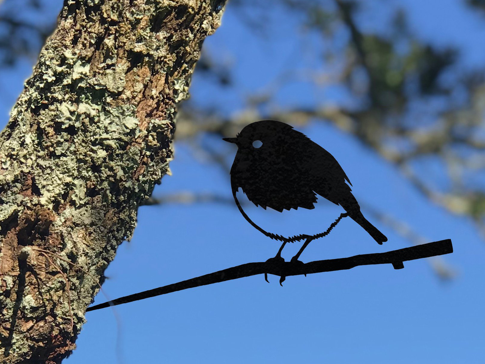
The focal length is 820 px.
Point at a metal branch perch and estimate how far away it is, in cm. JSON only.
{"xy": [292, 270], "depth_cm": 61.8}
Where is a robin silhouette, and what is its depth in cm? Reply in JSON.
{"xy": [290, 176], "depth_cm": 59.8}
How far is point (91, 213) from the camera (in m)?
0.822
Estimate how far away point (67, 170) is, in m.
0.803
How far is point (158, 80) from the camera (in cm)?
82.6
